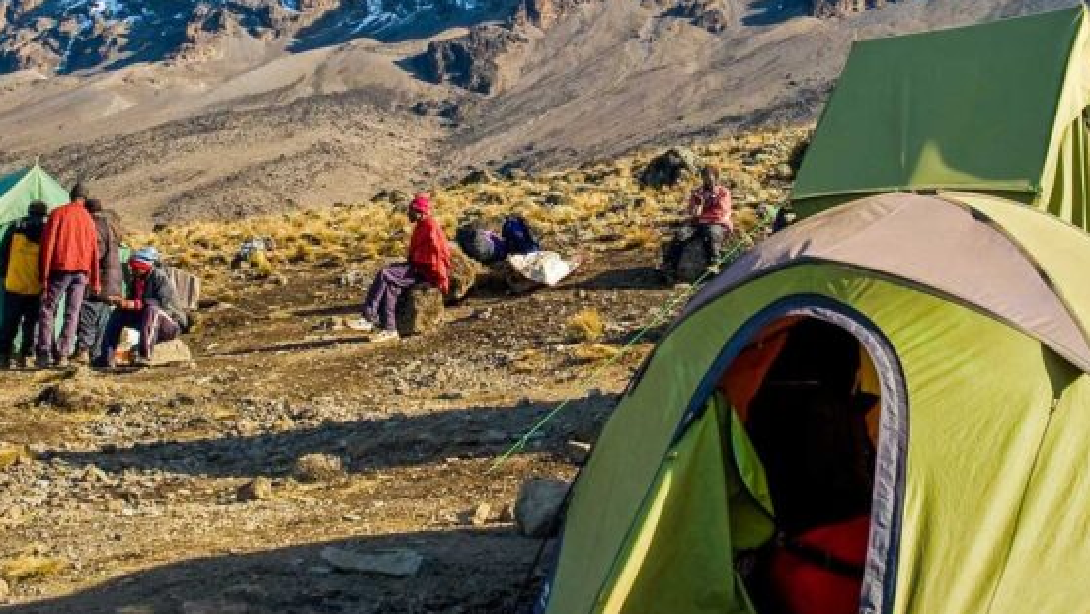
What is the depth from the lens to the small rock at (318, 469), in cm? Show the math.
Edge pixels: (292, 468), (343, 465)
Physical size across the view: about 35.9 cm
Apparent size = sqrt((343 - 292)^2 + (468 - 465)^2) = 51 px
Focal length: about 1320 px
Distance = focal length * physical size / apparent size = 1320 * 35.9 / 51 = 929.2 cm
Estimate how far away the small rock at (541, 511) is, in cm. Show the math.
Edge pixels: (541, 477), (541, 538)
Physical size across the view: about 33.9 cm
Apparent size = 538 - 477 = 61 px
Distance = focal length * physical size / apparent size = 1320 * 33.9 / 61 = 733.6 cm
